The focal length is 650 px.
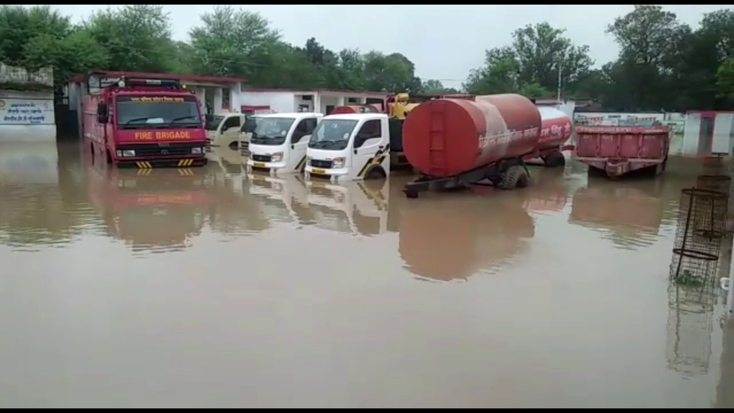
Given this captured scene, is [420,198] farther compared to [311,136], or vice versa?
[311,136]

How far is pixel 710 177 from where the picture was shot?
9641mm

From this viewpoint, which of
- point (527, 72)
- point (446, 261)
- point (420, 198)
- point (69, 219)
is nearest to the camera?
point (446, 261)

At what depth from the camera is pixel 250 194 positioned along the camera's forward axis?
13.8m

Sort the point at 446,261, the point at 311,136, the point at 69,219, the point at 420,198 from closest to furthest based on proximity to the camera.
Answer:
the point at 446,261
the point at 69,219
the point at 420,198
the point at 311,136

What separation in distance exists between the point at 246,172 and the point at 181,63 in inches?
1263

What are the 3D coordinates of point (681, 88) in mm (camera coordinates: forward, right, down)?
(58000, 28095, -10526)

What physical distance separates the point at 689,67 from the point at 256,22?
1534 inches

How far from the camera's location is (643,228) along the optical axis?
10.7m

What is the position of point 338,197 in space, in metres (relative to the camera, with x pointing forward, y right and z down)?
(13.43, -0.60, -0.20)

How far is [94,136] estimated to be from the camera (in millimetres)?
22281

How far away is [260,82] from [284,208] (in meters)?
42.9

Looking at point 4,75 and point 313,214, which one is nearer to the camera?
point 313,214

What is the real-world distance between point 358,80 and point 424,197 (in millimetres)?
53461

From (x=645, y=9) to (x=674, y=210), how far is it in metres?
61.9

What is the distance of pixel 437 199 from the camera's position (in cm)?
1327

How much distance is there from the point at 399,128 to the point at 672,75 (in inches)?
2064

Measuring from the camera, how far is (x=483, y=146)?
13.3 meters

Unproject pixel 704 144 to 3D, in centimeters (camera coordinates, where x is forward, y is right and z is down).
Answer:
(3309, 1720, -314)

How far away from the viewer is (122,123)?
674 inches

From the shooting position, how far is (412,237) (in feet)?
31.9

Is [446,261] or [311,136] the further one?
[311,136]

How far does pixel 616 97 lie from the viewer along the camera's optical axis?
64.9 m
